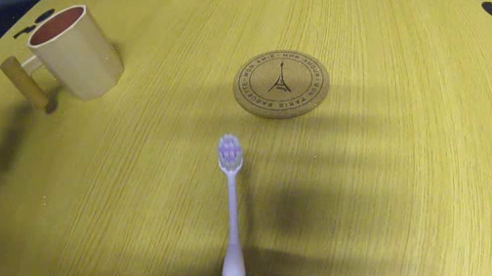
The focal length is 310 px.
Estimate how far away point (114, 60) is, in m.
0.320
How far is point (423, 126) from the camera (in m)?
0.220
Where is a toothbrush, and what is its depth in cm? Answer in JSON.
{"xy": [230, 147], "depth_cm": 18.4}
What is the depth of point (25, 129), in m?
0.333
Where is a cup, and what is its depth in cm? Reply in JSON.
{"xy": [69, 45], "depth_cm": 26.1}
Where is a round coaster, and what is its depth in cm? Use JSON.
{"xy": [282, 77], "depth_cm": 27.6}
